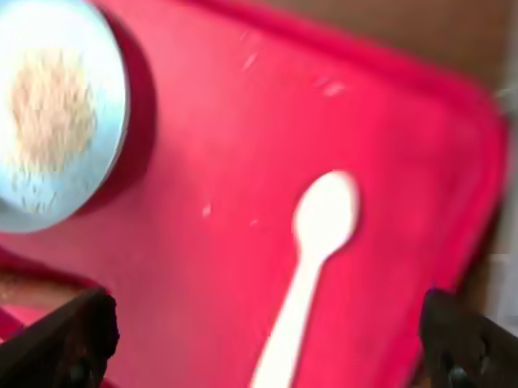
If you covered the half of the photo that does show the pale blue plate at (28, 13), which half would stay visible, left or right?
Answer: right
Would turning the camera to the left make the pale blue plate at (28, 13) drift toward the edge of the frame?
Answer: no
